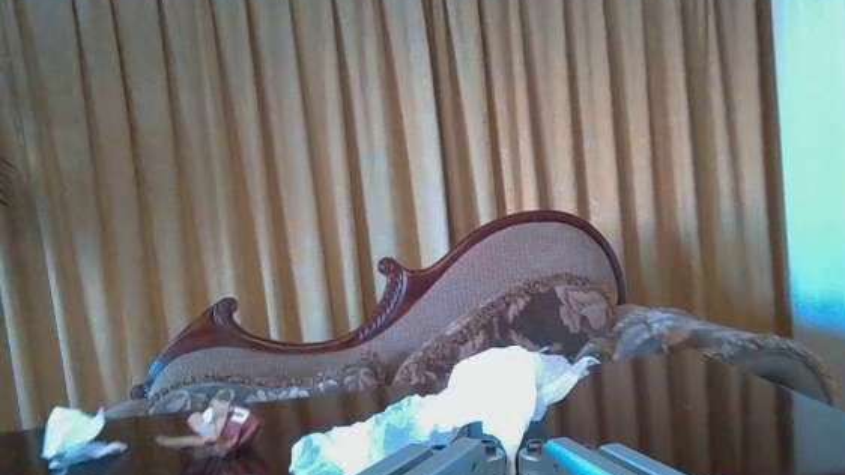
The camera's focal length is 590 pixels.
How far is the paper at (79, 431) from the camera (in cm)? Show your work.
Actual size ≈ 5.9 cm
Edge pixels: (73, 410), (87, 460)
Size in pixels = √((87 - 73)² + (460 - 410)²) = 52 px
Depth = focal length × actual size / size in pixels = 590 × 5.9 / 52 = 66.9 cm
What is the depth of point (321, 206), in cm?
250.4
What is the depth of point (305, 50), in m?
2.45
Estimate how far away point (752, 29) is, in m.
2.62
